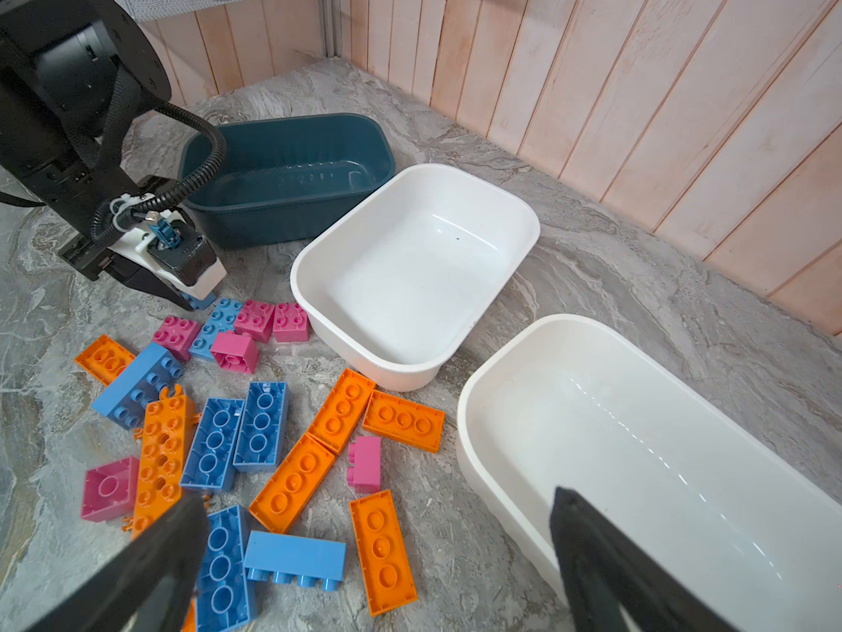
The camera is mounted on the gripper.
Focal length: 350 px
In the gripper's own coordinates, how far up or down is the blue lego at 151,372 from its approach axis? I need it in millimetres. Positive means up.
-93
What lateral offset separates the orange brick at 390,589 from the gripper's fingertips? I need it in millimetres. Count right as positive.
+12
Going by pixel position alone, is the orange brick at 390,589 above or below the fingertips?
below
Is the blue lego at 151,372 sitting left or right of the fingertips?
left
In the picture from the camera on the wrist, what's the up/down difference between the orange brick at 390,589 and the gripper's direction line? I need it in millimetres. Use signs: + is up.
-170
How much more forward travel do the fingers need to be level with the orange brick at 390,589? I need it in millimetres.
67
